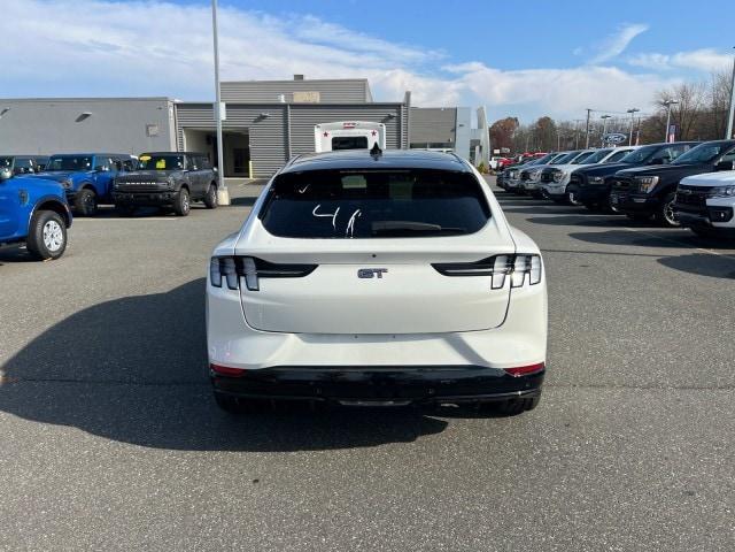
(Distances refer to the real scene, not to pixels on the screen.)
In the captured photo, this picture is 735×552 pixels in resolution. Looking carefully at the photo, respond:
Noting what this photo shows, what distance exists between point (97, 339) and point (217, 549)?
335cm

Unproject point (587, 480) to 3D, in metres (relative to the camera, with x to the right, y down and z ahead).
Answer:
(1.17, 1.08, 3.01)

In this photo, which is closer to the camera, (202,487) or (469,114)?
(202,487)

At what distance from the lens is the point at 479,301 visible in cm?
291

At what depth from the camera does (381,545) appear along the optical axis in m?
2.54

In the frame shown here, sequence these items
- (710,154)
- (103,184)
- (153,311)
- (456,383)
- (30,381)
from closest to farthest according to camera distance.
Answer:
(456,383) → (30,381) → (153,311) → (710,154) → (103,184)

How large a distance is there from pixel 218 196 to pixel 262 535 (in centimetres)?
1926

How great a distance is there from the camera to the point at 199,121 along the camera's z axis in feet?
119

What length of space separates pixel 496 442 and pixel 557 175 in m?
15.9

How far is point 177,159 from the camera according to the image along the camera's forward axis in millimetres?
17125

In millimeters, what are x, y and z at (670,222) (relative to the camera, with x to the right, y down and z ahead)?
(6632, -1170, 12414)

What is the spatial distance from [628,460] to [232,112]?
36.7 metres

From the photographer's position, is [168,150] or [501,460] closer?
[501,460]

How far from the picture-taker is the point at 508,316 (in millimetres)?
2959

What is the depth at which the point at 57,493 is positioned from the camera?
9.62 ft

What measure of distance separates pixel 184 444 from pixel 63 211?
7785 mm

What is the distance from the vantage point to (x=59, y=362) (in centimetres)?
470

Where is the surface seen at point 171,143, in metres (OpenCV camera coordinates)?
(-12.38, -8.39, 35.81)

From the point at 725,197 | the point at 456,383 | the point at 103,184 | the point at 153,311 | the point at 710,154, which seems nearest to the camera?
the point at 456,383

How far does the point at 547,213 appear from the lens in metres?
16.8

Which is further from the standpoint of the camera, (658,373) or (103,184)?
(103,184)

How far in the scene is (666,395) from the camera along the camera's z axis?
4031mm

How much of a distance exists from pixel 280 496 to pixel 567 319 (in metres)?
3.89
